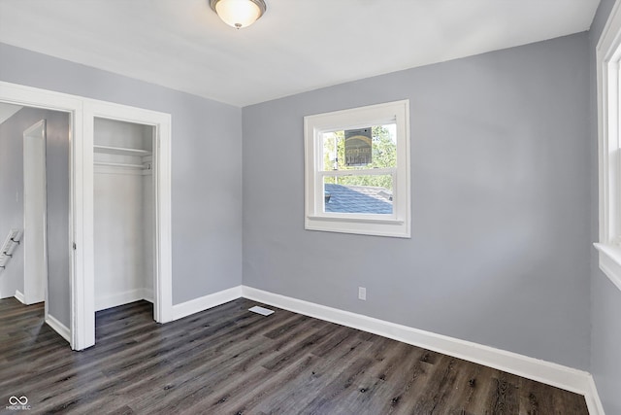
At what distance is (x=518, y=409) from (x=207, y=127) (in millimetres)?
3813

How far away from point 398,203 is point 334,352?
144 cm

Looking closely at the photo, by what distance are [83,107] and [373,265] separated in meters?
2.97

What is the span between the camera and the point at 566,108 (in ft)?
7.48

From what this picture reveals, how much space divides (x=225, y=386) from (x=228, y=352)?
513 mm

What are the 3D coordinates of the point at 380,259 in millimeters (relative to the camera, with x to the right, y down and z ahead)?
(678, 505, 3162)

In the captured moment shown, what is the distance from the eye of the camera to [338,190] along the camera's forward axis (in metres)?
3.55

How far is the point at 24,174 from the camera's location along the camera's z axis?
4.01 meters

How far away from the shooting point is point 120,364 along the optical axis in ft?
8.58

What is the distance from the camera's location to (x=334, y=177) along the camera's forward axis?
3564mm

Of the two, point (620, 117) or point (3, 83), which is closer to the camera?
point (620, 117)

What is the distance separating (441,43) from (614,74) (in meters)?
1.06

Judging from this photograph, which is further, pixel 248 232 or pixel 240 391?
pixel 248 232

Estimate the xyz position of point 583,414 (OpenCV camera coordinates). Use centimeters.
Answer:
(168, 127, 201)

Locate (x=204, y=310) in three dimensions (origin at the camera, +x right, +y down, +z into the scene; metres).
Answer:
(-1.24, 1.20, 3.82)

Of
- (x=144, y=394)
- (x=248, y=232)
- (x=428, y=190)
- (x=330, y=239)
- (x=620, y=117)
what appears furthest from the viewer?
(x=248, y=232)

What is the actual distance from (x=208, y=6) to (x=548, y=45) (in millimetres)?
2338

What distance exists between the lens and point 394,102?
3.02 m

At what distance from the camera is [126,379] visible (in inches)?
94.6

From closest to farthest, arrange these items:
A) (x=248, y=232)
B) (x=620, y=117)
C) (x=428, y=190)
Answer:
(x=620, y=117) → (x=428, y=190) → (x=248, y=232)

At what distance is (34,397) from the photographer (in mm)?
2186

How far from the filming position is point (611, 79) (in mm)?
1787

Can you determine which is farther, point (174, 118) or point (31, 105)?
point (174, 118)
